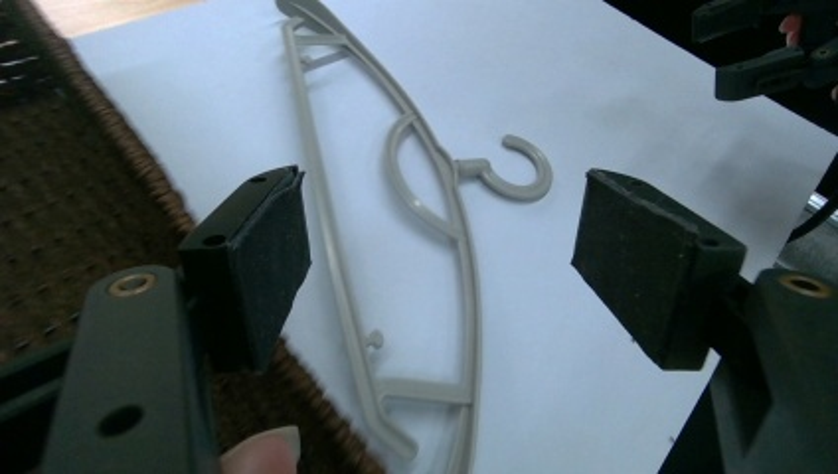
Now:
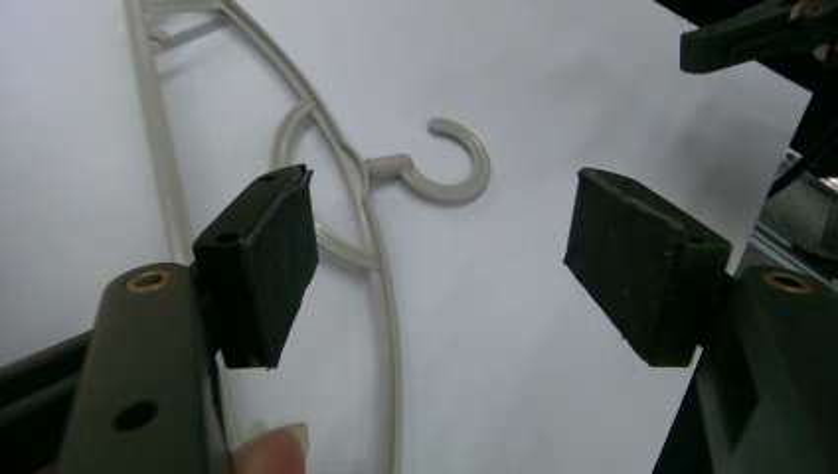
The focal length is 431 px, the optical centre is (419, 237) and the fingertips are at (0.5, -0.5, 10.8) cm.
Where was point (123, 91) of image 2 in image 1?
[280, 97]
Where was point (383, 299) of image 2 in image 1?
[468, 262]
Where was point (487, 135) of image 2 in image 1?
[550, 151]
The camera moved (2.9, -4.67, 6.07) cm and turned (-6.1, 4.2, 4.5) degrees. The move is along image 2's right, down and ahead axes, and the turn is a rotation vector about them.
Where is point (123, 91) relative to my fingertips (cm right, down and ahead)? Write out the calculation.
Match in image 1: (280, 97)
Lens distortion: small
With the camera's turn undone = (280, 97) rotated by (6.1, -4.2, -4.5) degrees = (224, 53)
Parallax in x = 224 - 123 = 101 px
Pixels from centre = 224 - 419 = -195 px
Depth = (focal length * move right - pixels from centre * move ahead) / parallax = (431 * 2.9 - (-195) * 6.07) / 101 = (1249.9 - (-1183.65)) / 101 = 2433.55 / 101 = 24.1 cm
Right of the camera ≈ -16.8 cm
Down from the camera ≈ -8.3 cm
Offset = (right, down, depth) - fingertips = (-16.8, -8.3, 24.1) - (0.5, -0.5, 10.8) = (-17.3, -7.8, 13.3) cm
Would closing now pinch that exact spot? no
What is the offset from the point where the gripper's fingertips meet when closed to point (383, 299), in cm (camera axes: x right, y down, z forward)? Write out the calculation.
Match in image 1: (468, 262)
Lens distortion: small
With the camera's turn undone = (468, 262) rotated by (6.1, -4.2, -4.5) degrees = (436, 213)
Parallax in y = 213 - 299 = -86 px
Pixels from centre = 213 - 237 = -24 px
Depth = (focal length * move down - pixels from centre * move ahead) / parallax = (431 * (-4.67) - (-24) * 6.07) / (-86) = (-2012.77 - (-145.68)) / (-86) = -1867.09 / (-86) = 21.7 cm
Right of the camera = (x - centre x) * depth / focal length = (383 - 419) * 21.7 / 431 = -1.8 cm
Down from the camera = (y - centre y) * depth / focal length = (299 - 237) * 21.7 / 431 = 3.1 cm
Offset = (right, down, depth) - fingertips = (-1.8, 3.1, 21.7) - (0.5, -0.5, 10.8) = (-2.3, 3.6, 10.9) cm
Would closing now pinch that exact spot? no
